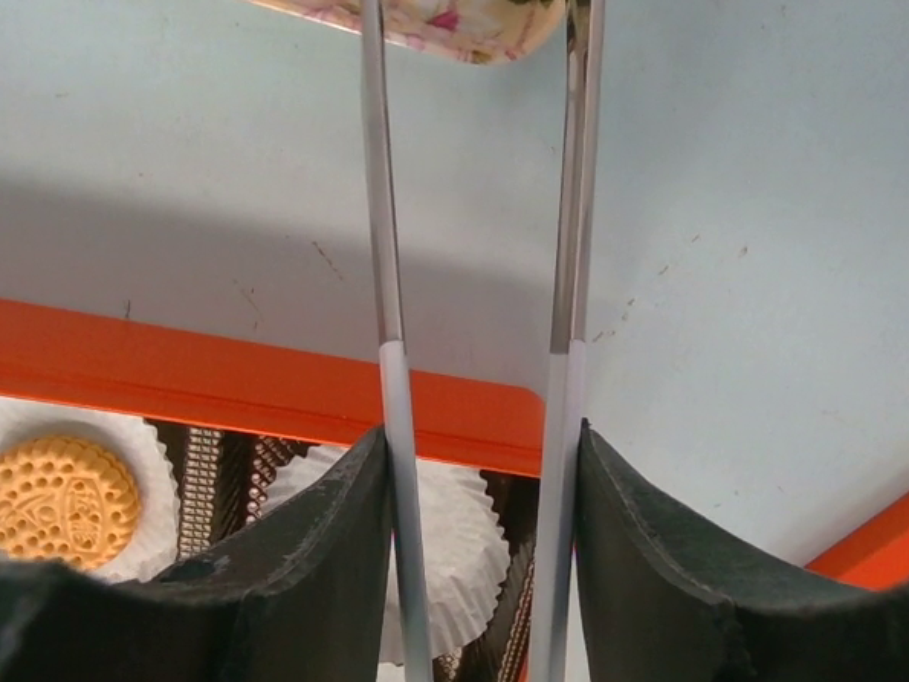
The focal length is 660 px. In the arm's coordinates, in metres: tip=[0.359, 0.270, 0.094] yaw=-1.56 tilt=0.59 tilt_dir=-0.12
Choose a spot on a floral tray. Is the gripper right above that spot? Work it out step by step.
Floral tray: pixel (478, 31)
Going straight down, the gripper lands at: (465, 344)
Error right in the picture ≈ 0.005 m
Error up in the picture ≈ 0.096 m
Picture right, in the arm's axes = (cos(yaw), sin(yaw)) = (cos(-1.56), sin(-1.56)) = (0.011, -1.000)
Picture up, in the arm's axes = (-sin(yaw), cos(yaw)) = (1.000, 0.011)
Move = error right * picture right + error up * picture up = 0.005 * (0.011, -1.000) + 0.096 * (1.000, 0.011) = (0.096, -0.004) m
Target = tip + move = (0.359, 0.270) + (0.096, -0.004) = (0.455, 0.266) m
Distance to move = sqrt(0.096^2 + (-0.004)^2) = 0.096 m
Lined up (within 0.02 m)? 0.096 >= 0.02, so no
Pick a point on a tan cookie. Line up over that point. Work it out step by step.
Tan cookie: pixel (55, 488)
Going straight down, the gripper lands at: (465, 344)
Error right in the picture ≈ -0.132 m
Error up in the picture ≈ -0.041 m
Picture right, in the arm's axes = (cos(yaw), sin(yaw)) = (cos(-1.56), sin(-1.56)) = (0.011, -1.000)
Picture up, in the arm's axes = (-sin(yaw), cos(yaw)) = (1.000, 0.011)
Move = error right * picture right + error up * picture up = -0.132 * (0.011, -1.000) + (-0.041) * (1.000, 0.011) = (-0.042, 0.132) m
Target = tip + move = (0.359, 0.270) + (-0.042, 0.132) = (0.317, 0.402) m
Distance to move = sqrt((-0.042)^2 + 0.132^2) = 0.139 m
Lined up before moving (within 0.02 m)? 0.139 >= 0.02, so no
